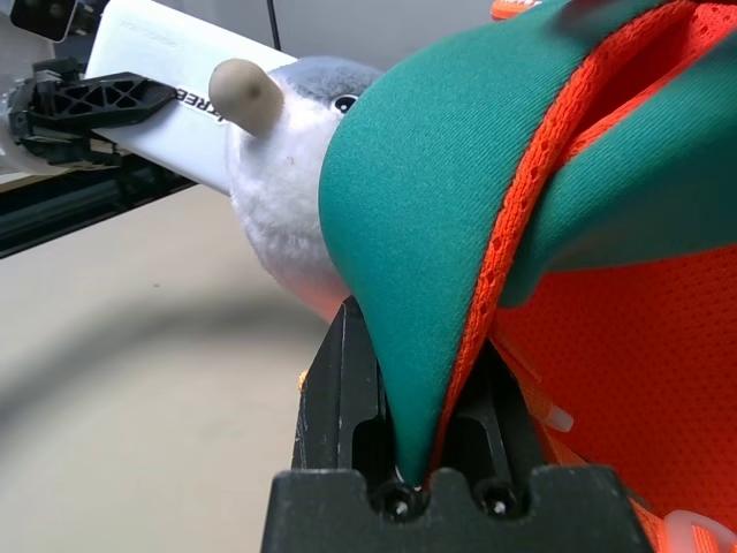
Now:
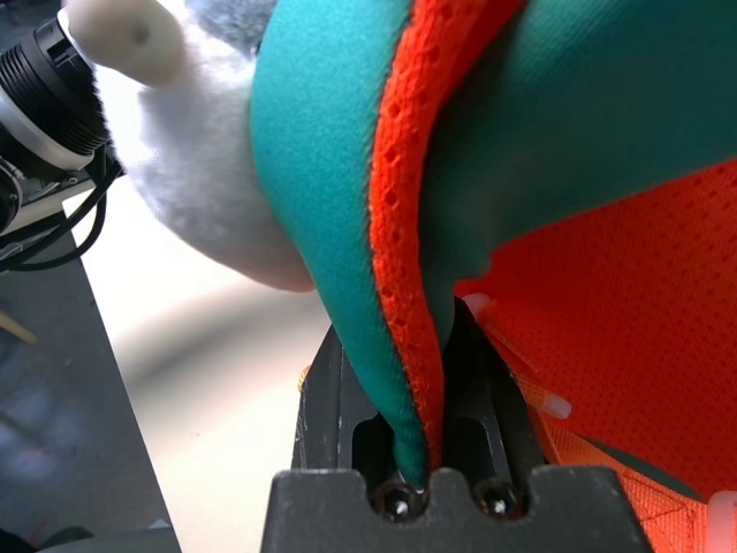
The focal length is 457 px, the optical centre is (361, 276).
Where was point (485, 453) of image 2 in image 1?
on the gripper
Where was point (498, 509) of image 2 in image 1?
on the gripper
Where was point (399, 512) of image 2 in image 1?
on the gripper
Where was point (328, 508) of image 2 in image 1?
on the gripper
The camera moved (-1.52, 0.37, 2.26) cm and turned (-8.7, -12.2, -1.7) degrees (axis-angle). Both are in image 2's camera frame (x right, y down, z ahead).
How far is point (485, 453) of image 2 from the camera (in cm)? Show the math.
In image 1: it moves with the camera, so can't triangulate
Depth ≈ 7.4 cm
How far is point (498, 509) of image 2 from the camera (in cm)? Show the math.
In image 1: it moves with the camera, so can't triangulate
Depth ≈ 6.7 cm
